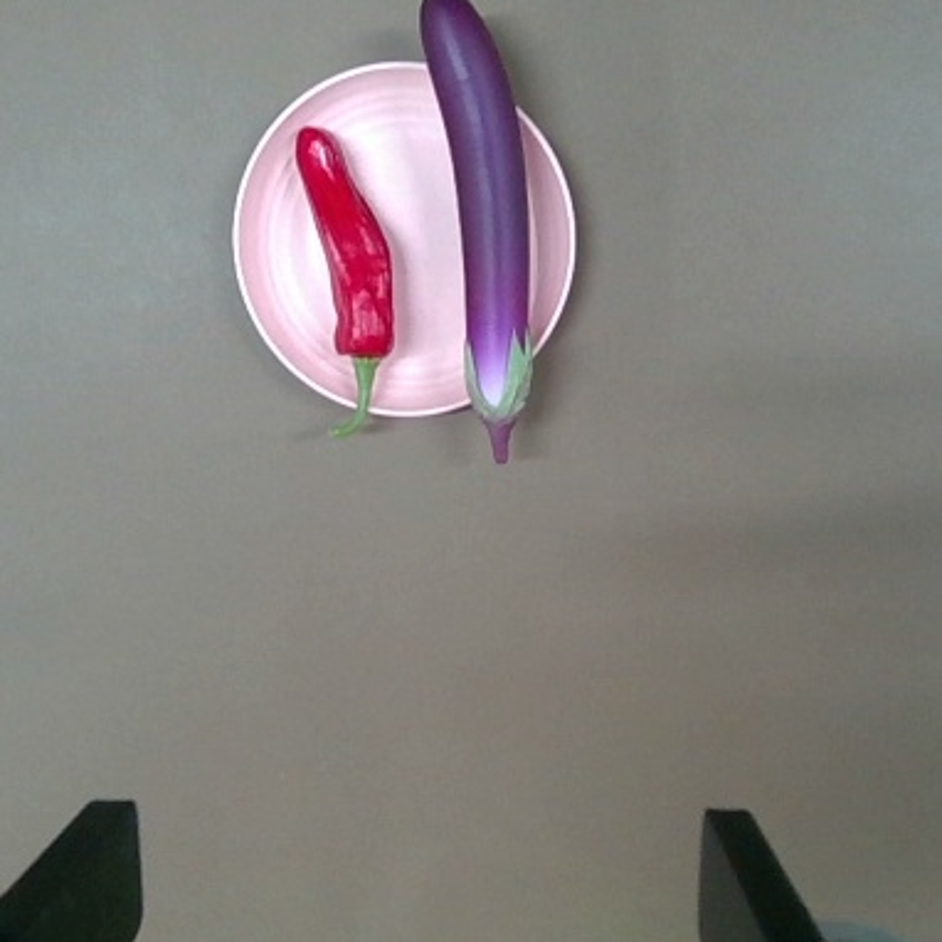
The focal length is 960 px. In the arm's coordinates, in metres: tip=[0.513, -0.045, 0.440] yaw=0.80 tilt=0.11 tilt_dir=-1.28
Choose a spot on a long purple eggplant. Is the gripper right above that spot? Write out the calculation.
Long purple eggplant: at (469, 80)
Spot straight below the gripper: (501, 476)
Error right in the picture: about -0.011 m
Error up in the picture: about 0.217 m
Picture right, in the arm's axes = (cos(yaw), sin(yaw)) = (cos(0.80), sin(0.80)) = (0.697, 0.717)
Picture up, in the arm's axes = (-sin(yaw), cos(yaw)) = (-0.717, 0.697)
Move = error right * picture right + error up * picture up = -0.011 * (0.697, 0.717) + 0.217 * (-0.717, 0.697) = (-0.163, 0.143) m
New position = tip + move = (0.513, -0.045) + (-0.163, 0.143) = (0.350, 0.098) m
Length of the move = sqrt((-0.163)^2 + 0.143^2) = 0.217 m
Lined up (within 0.02 m)? 0.217 >= 0.02, so no
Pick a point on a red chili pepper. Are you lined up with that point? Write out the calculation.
Red chili pepper: at (344, 220)
Spot straight below the gripper: (501, 476)
Error right in the picture: about -0.085 m
Error up in the picture: about 0.152 m
Picture right, in the arm's axes = (cos(yaw), sin(yaw)) = (cos(0.80), sin(0.80)) = (0.697, 0.717)
Picture up, in the arm's axes = (-sin(yaw), cos(yaw)) = (-0.717, 0.697)
Move = error right * picture right + error up * picture up = -0.085 * (0.697, 0.717) + 0.152 * (-0.717, 0.697) = (-0.168, 0.045) m
New position = tip + move = (0.513, -0.045) + (-0.168, 0.045) = (0.345, 0.000) m
Length of the move = sqrt((-0.168)^2 + 0.045^2) = 0.174 m
Lined up (within 0.02 m)? 0.174 >= 0.02, so no
